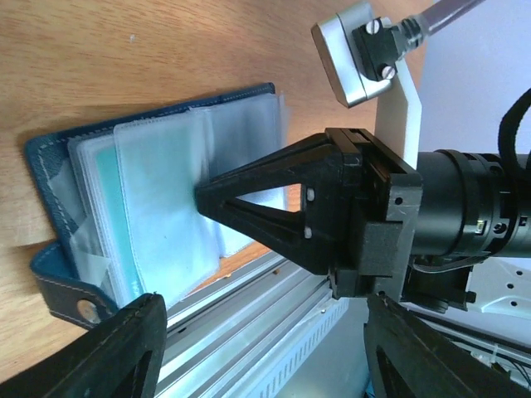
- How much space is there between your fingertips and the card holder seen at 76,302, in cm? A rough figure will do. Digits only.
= 7
